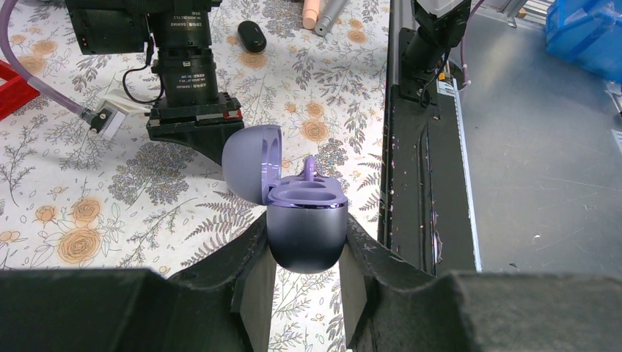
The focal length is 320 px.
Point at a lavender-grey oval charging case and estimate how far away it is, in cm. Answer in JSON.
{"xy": [305, 199], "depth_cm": 9.7}
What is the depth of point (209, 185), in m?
0.40
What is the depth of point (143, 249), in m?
0.35
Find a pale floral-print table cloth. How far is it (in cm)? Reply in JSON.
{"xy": [122, 202], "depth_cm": 37.0}
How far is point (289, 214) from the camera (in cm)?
9.6
